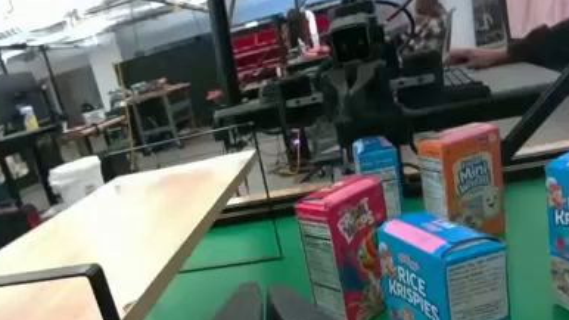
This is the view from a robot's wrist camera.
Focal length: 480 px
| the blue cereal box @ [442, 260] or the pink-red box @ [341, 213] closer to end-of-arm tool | the blue cereal box |
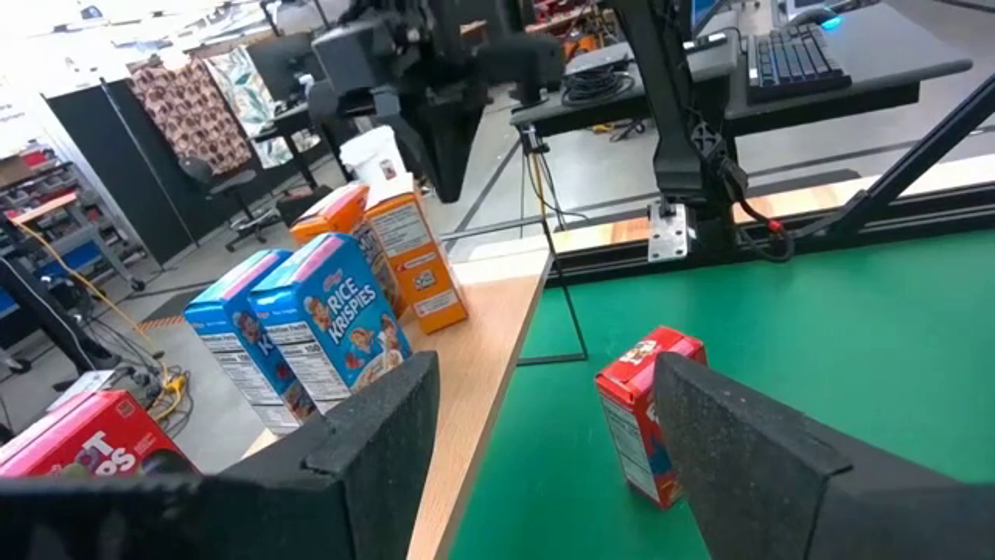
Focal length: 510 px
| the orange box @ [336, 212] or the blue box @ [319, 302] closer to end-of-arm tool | the blue box |
